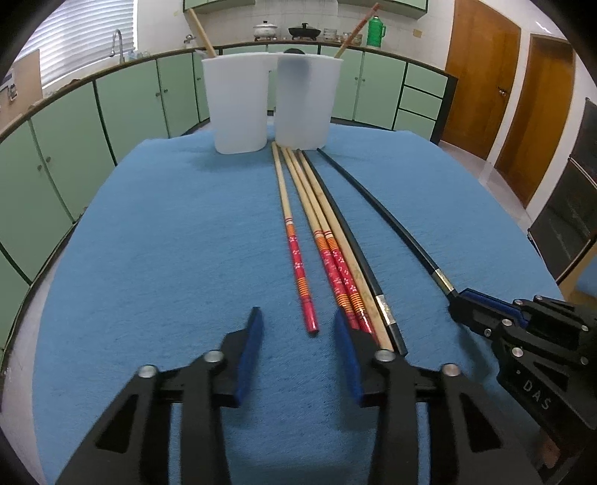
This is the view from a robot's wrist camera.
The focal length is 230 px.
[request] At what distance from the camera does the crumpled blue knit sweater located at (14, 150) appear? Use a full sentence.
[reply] This photo doesn't show any crumpled blue knit sweater.
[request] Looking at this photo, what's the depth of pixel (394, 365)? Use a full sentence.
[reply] The range from the camera to pixel (394, 365) is 7.0 cm.
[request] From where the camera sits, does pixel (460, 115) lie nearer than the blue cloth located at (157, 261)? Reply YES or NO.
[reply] NO
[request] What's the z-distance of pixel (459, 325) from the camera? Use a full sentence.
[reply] The photo places pixel (459, 325) at a depth of 12.5 cm.
